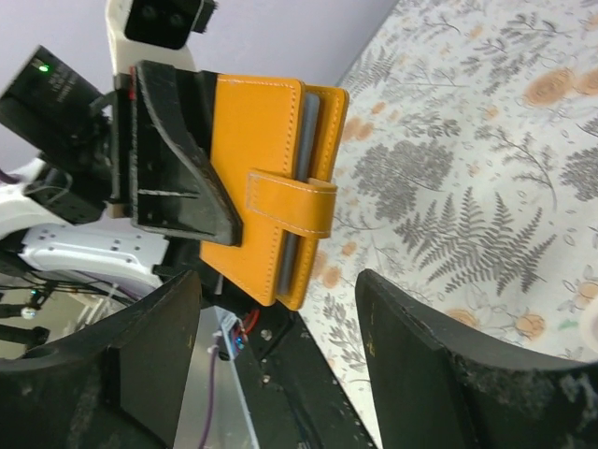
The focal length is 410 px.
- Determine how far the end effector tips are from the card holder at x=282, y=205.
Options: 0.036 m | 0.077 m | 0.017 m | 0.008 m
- 0.036 m
